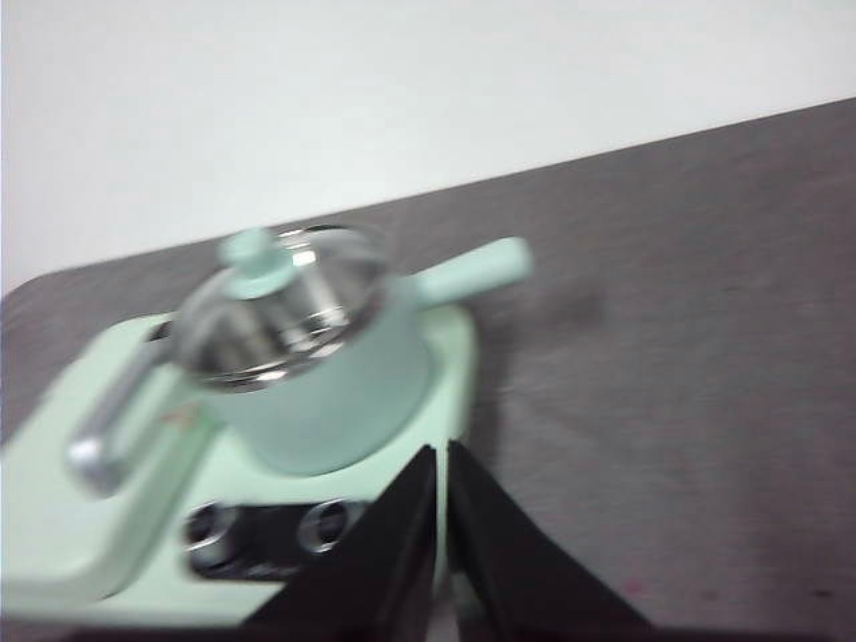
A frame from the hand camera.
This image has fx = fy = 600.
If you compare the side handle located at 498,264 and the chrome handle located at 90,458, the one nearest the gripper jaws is the side handle.
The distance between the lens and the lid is 14.7in.
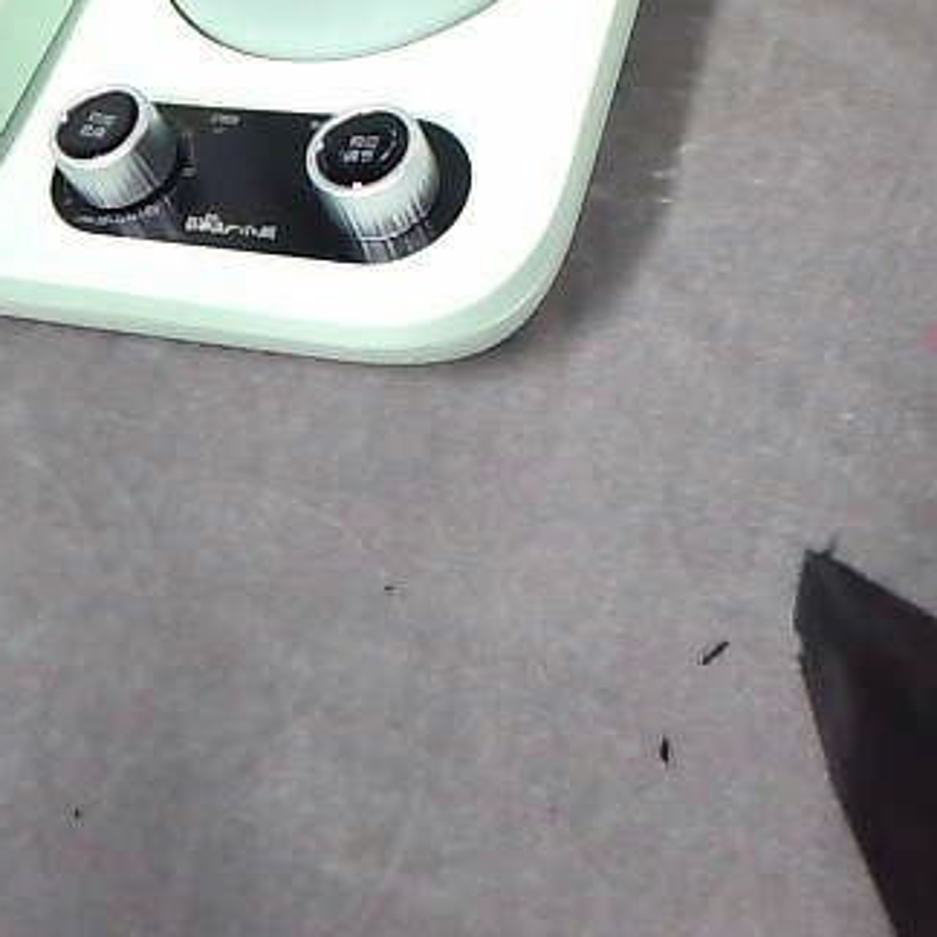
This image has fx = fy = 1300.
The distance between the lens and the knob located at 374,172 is 13.7in.
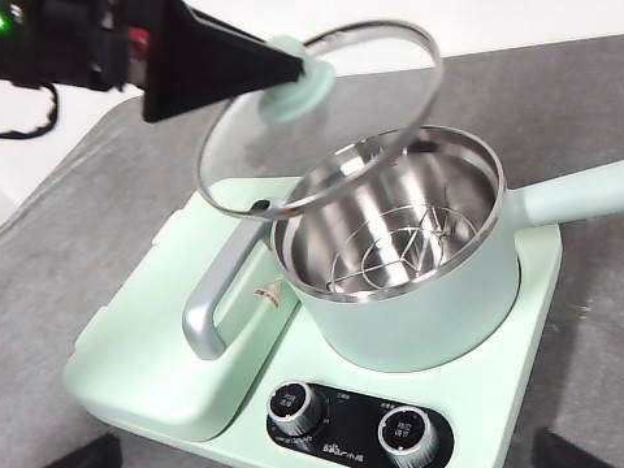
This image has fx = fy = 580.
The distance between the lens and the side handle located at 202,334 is 16.2in.
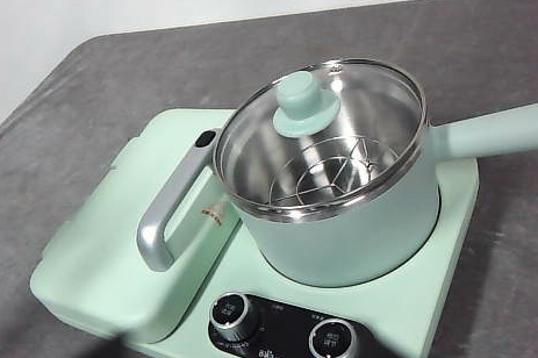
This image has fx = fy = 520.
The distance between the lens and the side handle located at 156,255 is 16.5in.
